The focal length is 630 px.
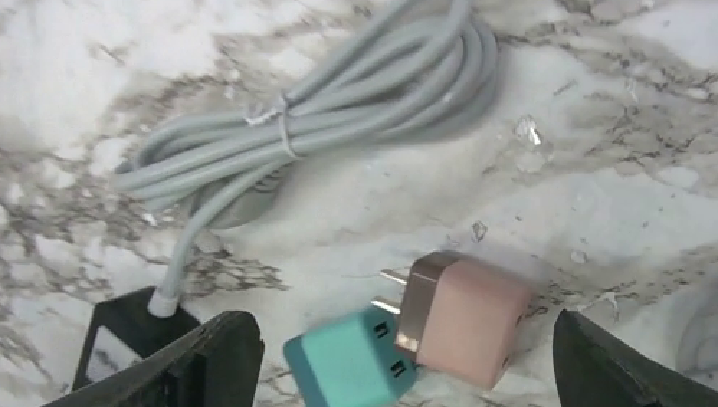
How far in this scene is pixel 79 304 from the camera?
384 mm

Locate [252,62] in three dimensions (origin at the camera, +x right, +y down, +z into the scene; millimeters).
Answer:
(-48, -65, 300)

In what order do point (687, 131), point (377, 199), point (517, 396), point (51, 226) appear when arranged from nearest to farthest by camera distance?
point (687, 131), point (517, 396), point (377, 199), point (51, 226)

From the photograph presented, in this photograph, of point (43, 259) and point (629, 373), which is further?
point (43, 259)

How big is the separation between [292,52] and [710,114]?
17.5cm

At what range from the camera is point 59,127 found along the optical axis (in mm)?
373

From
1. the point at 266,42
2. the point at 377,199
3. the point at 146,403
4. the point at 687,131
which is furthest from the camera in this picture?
the point at 266,42

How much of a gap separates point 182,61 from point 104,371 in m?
0.160

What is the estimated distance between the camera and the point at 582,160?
22.8cm

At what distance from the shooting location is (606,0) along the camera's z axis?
0.717 ft

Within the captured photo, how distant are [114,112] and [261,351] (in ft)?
0.781

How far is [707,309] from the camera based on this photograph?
205 millimetres

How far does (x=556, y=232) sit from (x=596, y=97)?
0.173ft

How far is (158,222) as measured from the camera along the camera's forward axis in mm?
343

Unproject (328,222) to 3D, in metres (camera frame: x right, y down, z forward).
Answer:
(-0.013, 0.009, 0.288)

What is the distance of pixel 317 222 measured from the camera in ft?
0.956

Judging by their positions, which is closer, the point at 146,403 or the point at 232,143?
the point at 146,403

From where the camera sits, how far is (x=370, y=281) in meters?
0.280

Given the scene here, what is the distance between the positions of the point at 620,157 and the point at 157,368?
178 millimetres

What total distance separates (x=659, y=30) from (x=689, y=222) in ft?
0.223

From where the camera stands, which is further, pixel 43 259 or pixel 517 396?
pixel 43 259

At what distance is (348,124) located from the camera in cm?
23.7

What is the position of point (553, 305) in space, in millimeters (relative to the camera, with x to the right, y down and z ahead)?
(77, 40, 239)
